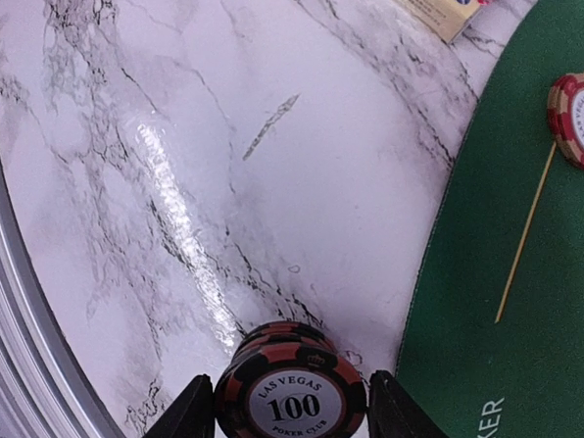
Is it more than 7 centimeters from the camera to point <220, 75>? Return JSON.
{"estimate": true}
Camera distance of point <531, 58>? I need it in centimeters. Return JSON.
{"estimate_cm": 10.2}
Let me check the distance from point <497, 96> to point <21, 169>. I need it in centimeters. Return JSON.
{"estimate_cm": 20.0}
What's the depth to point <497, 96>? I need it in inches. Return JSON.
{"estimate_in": 4.1}
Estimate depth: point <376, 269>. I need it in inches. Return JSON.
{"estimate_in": 4.4}
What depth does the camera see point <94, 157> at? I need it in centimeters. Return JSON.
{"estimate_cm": 11.5}
